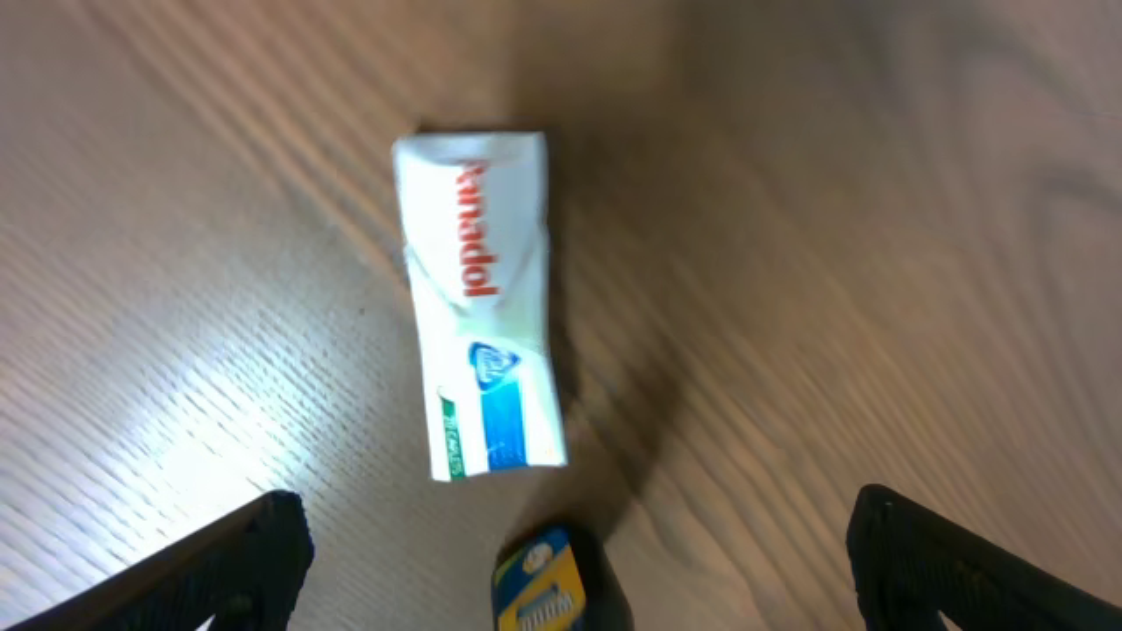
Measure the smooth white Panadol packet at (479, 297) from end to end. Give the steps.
Physical span ≈ 12.2 cm
Edges: (468, 133), (491, 471)
Span in the image = sqrt((491 - 468)^2 + (471 - 133)^2) = 339 px
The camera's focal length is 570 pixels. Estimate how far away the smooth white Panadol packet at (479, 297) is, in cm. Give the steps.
Depth = focal length * physical span / span in the image = 570 * 12.2 / 339 = 20.5 cm
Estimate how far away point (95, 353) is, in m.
0.207
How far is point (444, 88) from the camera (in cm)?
21.5
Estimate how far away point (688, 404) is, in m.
0.255
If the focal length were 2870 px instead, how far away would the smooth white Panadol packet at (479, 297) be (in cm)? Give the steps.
Depth = focal length * physical span / span in the image = 2870 * 12.2 / 339 = 103.3 cm
